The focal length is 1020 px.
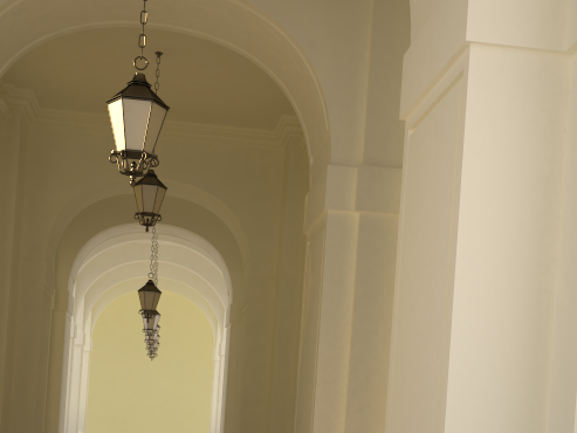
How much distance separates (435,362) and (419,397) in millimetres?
355

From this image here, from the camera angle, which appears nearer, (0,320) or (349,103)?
(349,103)

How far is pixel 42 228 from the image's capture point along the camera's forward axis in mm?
18093

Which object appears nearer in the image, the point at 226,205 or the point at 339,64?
the point at 339,64

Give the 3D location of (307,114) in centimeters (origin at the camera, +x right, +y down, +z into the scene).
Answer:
(19, -104, 1115)

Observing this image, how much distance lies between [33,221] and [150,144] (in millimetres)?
10380

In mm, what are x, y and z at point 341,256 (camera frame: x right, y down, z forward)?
(505, 391, 9957)

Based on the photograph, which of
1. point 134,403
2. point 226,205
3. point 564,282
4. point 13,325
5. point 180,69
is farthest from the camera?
point 134,403

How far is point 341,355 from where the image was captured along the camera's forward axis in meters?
9.78

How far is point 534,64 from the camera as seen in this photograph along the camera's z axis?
5.66m

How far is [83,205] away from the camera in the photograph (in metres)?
19.4

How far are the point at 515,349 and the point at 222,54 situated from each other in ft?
34.1

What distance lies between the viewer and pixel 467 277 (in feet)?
17.8

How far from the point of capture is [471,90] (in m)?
5.59

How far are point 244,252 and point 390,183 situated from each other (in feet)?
31.4

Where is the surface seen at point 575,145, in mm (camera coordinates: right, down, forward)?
(1475, -350, 5470)

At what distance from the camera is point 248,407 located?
18.0m

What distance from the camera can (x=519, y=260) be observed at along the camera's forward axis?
546cm

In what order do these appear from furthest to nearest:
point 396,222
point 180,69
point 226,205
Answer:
1. point 226,205
2. point 180,69
3. point 396,222

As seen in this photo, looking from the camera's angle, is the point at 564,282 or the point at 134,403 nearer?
the point at 564,282

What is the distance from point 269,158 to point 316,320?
9.01m

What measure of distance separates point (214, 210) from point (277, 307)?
2.83 metres

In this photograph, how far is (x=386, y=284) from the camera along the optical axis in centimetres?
986
